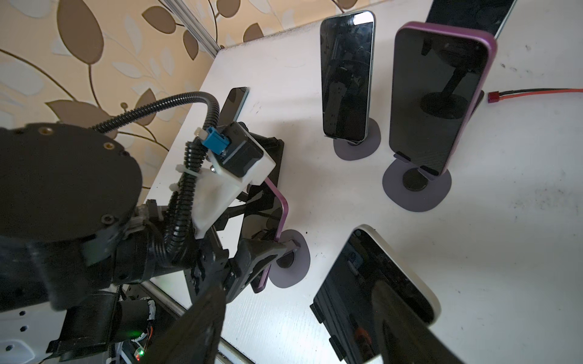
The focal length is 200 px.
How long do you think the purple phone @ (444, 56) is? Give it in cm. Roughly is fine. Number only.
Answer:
14
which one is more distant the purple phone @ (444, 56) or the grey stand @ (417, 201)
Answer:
grey stand
